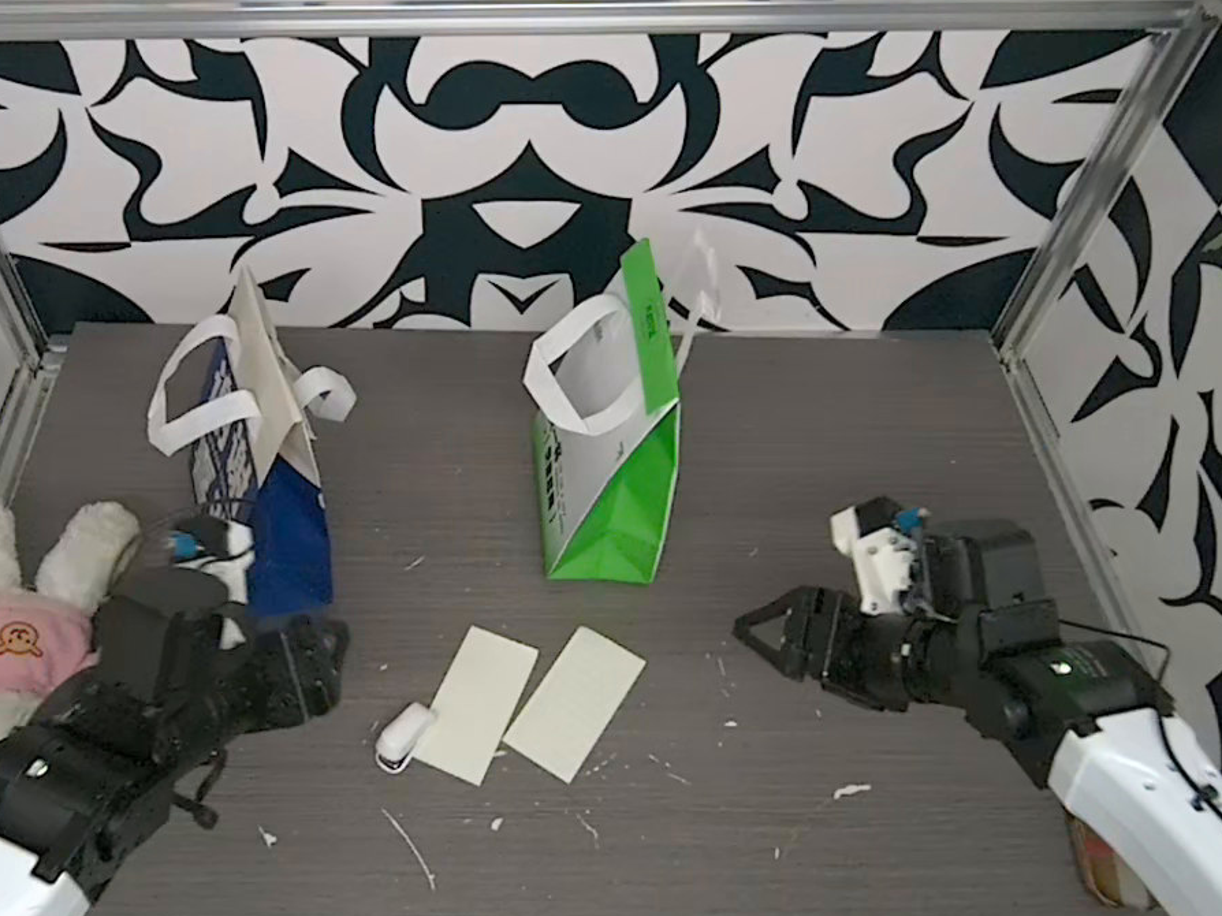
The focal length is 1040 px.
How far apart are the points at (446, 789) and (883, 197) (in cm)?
77.3
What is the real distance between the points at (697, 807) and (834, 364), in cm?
59.8
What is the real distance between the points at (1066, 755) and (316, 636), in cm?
44.3
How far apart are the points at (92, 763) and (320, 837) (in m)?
0.382
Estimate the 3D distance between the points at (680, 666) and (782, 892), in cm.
20.7
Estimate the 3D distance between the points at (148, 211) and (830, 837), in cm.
91.7
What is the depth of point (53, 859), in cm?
48.9
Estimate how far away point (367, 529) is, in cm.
105.4
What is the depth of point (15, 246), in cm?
115.6
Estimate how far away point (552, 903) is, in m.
0.832
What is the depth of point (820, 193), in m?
1.132
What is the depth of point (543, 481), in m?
1.051
